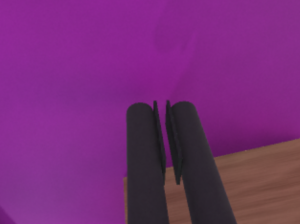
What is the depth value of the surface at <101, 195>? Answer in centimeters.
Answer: 16.3
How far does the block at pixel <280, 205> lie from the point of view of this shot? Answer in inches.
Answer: 5.0
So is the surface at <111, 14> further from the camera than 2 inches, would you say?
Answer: yes
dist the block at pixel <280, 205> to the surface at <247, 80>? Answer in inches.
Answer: 2.1
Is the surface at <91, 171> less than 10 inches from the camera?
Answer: yes
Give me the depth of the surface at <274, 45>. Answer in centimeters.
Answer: 11.8
